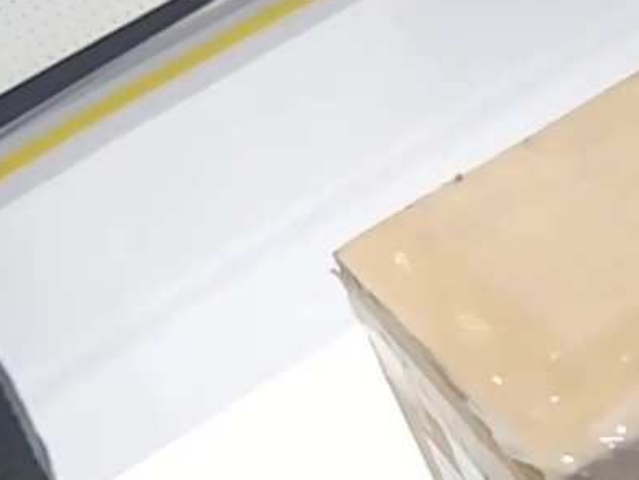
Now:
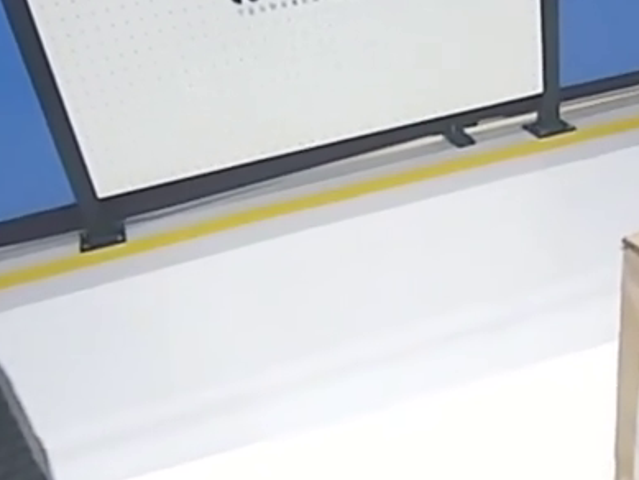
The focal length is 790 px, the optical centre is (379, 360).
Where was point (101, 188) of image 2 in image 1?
out of view
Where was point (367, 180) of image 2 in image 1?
[203, 42]
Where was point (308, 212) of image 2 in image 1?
[148, 98]
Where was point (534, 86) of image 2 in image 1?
out of view
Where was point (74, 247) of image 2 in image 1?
out of view
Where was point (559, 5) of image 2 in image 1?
out of view
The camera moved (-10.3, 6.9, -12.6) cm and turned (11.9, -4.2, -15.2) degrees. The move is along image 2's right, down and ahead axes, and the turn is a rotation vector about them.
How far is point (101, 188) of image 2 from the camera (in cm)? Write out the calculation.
Same point in image 1: out of view, so can't triangulate
Depth by eye ≈ 237.3 cm
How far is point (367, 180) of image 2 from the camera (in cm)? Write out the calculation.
Same point in image 1: (203, 42)
Lens distortion: small
With the camera's turn undone = (203, 42) rotated by (-11.9, 4.2, 15.2) degrees = (333, 196)
Shift in x = 333 − 367 = -34 px
Pixels from centre = 333 − 379 = -46 px
Depth = (focal length × move right − pixels from centre × move ahead) ÷ shift = (790 × (-10.3) − (-46) × (-12.6)) ÷ (-34) = (-8137 − 579.6) ÷ (-34) = -8716.6 ÷ (-34) = 256.4 cm
